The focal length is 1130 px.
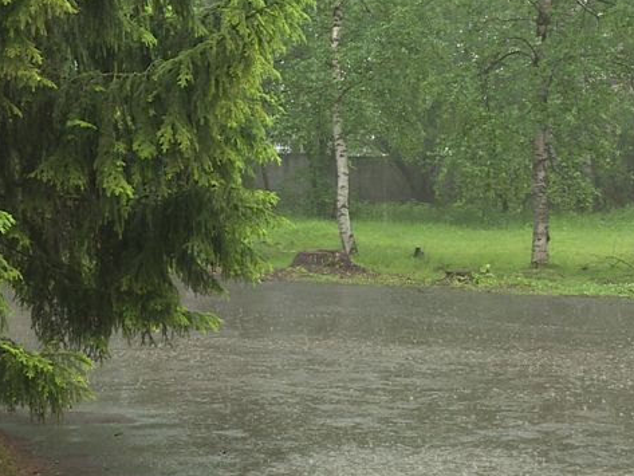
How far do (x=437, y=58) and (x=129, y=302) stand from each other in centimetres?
1932

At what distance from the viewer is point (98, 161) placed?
8.29 meters

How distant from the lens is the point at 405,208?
142ft

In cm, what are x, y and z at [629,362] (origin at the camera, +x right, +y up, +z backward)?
(403, -161, -1497)

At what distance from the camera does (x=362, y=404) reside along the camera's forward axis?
487 inches

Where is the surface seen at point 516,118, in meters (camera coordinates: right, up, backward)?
(4.37, 2.62, -25.14)

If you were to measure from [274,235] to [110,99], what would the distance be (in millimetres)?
26913

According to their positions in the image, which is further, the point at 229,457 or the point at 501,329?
the point at 501,329

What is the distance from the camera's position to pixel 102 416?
38.9 feet

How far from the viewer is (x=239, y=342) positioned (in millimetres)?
16663

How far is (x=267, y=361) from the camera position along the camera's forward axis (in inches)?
594

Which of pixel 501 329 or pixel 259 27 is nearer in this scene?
pixel 259 27

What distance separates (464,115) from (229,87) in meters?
18.1

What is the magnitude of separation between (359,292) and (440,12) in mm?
9746

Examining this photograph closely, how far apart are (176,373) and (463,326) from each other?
5.94 meters

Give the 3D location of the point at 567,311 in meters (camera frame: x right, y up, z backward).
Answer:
(4.43, -1.30, -20.42)

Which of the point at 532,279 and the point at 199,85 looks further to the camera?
the point at 532,279

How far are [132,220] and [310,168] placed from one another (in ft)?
112

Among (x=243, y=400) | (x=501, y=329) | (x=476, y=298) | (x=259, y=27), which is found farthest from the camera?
(x=476, y=298)

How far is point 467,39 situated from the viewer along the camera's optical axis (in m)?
27.9

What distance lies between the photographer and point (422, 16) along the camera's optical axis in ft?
91.0

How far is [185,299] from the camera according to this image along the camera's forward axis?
2229 centimetres

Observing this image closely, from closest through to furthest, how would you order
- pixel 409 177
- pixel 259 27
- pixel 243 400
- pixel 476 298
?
pixel 259 27 → pixel 243 400 → pixel 476 298 → pixel 409 177
